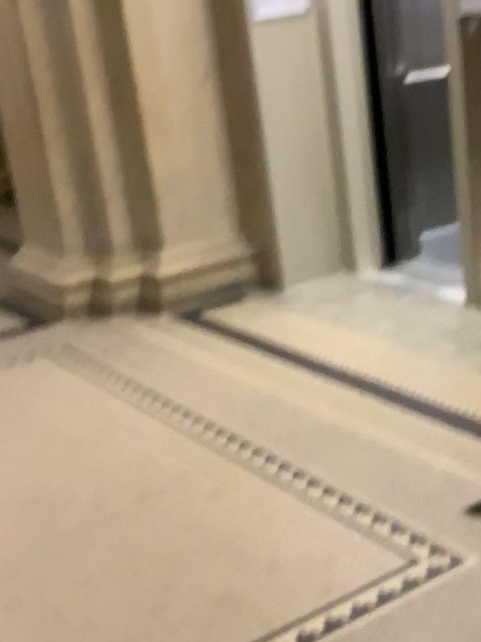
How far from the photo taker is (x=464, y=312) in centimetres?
431

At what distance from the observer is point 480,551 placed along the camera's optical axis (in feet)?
8.66

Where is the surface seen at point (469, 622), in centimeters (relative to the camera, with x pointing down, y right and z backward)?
(67, 51, -238)

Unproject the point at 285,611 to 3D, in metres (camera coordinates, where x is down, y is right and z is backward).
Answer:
(0.68, 0.11, -2.52)

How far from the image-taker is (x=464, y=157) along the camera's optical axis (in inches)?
175

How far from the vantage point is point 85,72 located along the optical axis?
16.4ft

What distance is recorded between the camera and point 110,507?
314 cm

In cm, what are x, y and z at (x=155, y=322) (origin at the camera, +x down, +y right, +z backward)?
(1, -37, -475)

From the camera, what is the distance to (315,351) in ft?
13.5

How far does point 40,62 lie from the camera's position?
507 centimetres

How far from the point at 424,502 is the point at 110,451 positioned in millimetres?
1099

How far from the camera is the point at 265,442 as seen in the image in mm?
3408

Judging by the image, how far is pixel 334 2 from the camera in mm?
4926
